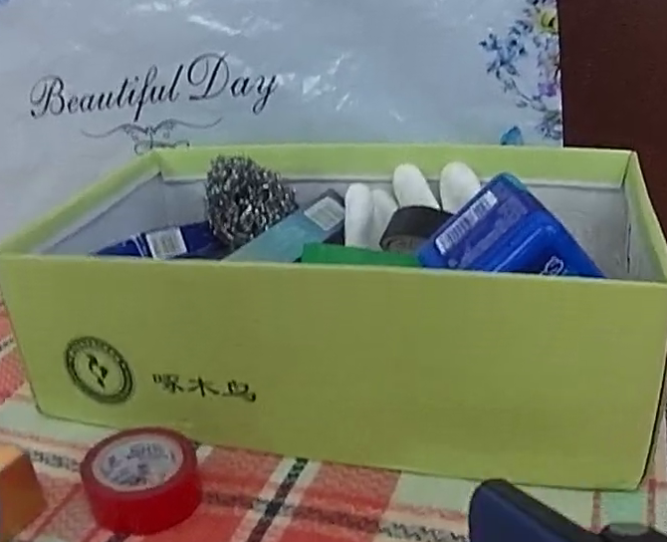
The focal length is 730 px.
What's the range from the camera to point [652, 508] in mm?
Point [652, 508] lies at roughly 260 millimetres from the camera.
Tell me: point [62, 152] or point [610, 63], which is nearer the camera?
Between point [62, 152] and point [610, 63], the lens is nearest to point [610, 63].
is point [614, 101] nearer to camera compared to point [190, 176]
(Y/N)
Y.
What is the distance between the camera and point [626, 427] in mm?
By my estimate, point [626, 427] is 254 millimetres from the camera.
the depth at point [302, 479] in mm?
Measured from the camera, point [302, 479] is 292 millimetres away.
